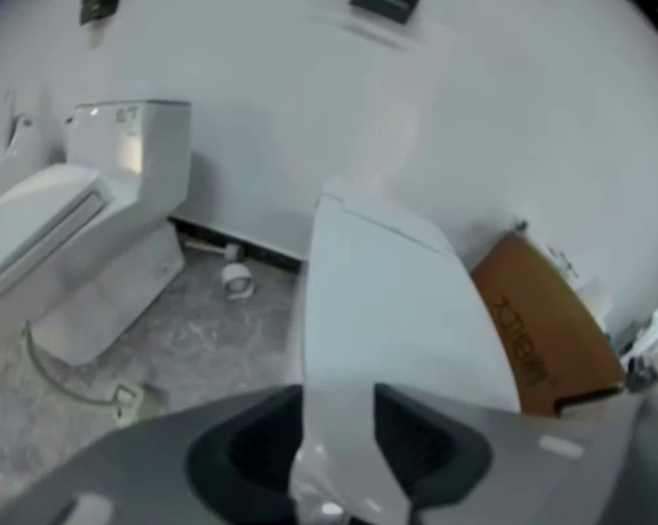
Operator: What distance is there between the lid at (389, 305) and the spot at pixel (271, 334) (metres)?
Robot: Approximately 0.542 m.
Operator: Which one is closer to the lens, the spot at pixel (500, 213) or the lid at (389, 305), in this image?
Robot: The lid at (389, 305) sits closer.
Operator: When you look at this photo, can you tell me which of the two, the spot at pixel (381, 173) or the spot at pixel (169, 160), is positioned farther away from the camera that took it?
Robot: It would be the spot at pixel (381, 173).
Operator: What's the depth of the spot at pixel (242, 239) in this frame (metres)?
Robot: Approximately 0.852 m.
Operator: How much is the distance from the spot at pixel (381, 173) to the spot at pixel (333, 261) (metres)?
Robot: That's roughly 0.507 m.
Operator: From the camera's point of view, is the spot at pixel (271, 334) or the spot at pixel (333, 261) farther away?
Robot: The farther one is the spot at pixel (271, 334).
